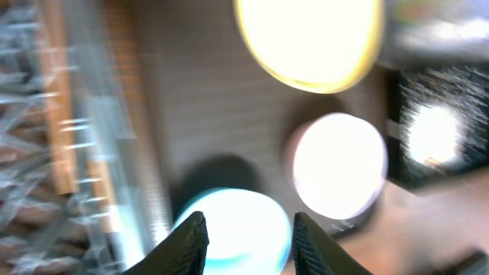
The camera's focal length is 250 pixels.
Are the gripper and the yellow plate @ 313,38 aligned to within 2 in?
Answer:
nope
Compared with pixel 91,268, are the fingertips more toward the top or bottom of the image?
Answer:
top
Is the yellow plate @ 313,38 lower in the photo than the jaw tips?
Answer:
nope
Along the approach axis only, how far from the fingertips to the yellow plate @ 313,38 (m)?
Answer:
approx. 0.257 m
